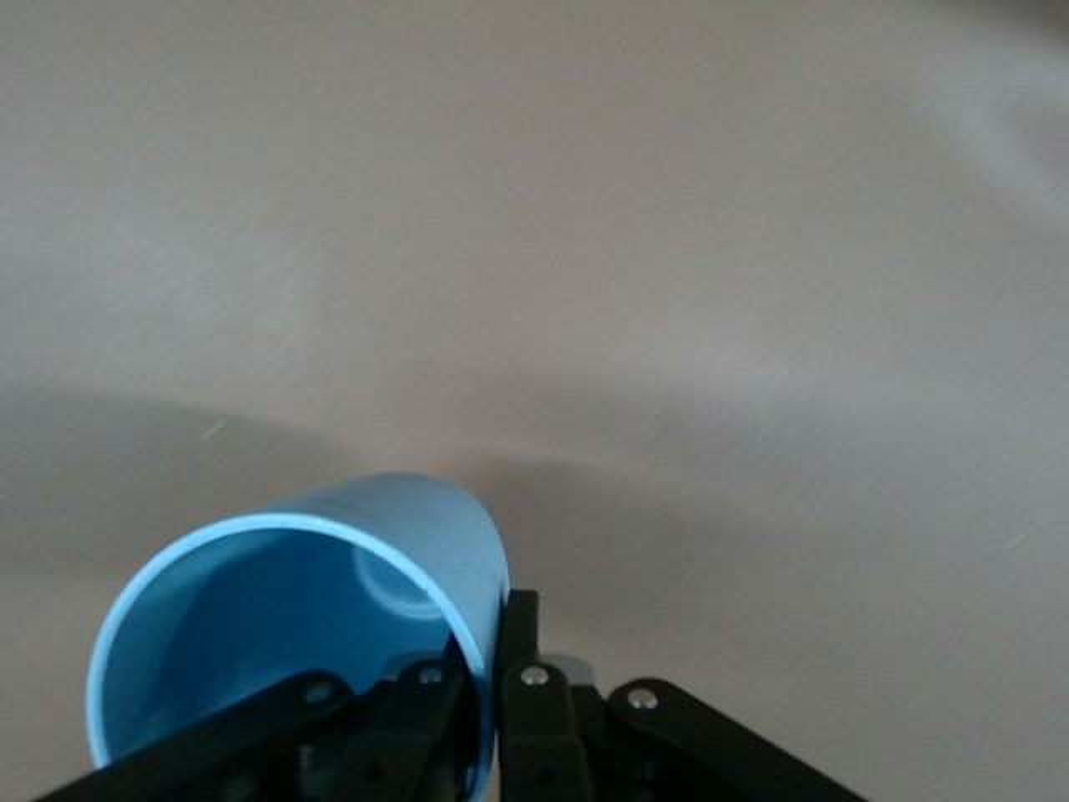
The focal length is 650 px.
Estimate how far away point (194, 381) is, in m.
0.287
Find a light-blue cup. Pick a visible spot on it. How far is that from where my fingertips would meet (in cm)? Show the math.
Where the fingertips would meet: at (499, 653), depth ≈ 16.4 cm
Light-blue cup: at (346, 577), depth ≈ 21.2 cm
Ahead = object depth - fingertip depth = 21.2 - 16.4 = 4.8 cm
Right of the fingertips ≈ -5.3 cm
Down from the fingertips ≈ -0.7 cm
Straight-line distance = √(ahead² + right² + down²) = √(4.8² + (-5.3)² + (-0.7)²) = 7.2 cm
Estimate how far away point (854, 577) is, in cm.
35.3
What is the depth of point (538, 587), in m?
0.322
